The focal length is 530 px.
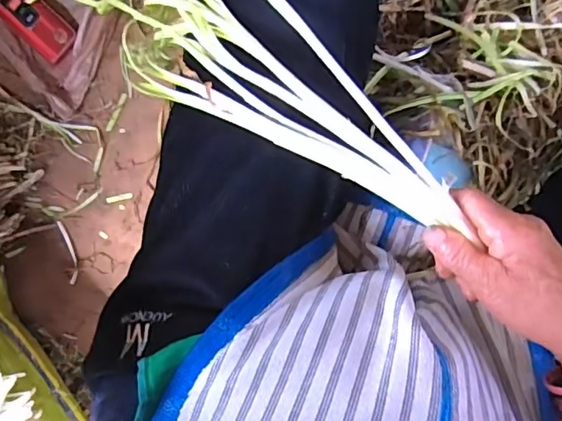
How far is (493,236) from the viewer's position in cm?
32.8

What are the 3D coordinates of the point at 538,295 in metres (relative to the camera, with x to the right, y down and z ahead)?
(0.149, 0.050, 0.313)

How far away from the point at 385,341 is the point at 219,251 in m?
0.12

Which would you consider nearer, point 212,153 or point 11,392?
point 212,153

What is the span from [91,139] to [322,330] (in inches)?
20.75

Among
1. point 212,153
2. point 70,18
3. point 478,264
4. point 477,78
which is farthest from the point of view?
point 70,18

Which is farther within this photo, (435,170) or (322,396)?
(435,170)

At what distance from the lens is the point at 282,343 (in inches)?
12.69

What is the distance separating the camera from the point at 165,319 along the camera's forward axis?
35.9 centimetres

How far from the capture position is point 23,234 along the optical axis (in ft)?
2.42

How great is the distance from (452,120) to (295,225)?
237mm

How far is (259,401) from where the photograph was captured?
29.8cm

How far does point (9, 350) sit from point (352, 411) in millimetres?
510

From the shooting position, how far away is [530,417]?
367mm

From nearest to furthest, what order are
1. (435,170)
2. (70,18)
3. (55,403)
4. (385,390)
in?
(385,390)
(435,170)
(55,403)
(70,18)

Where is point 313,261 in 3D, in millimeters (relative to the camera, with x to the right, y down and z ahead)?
(25, 40, 414)

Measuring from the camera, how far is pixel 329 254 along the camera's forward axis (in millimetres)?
432

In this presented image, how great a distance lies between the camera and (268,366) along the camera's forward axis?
311mm

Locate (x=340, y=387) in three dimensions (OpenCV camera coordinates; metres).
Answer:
(0.033, 0.101, 0.298)

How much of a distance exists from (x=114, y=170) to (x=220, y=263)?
1.452 ft

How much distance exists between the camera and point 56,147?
729mm

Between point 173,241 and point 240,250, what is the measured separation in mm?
51

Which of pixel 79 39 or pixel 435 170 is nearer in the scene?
pixel 435 170
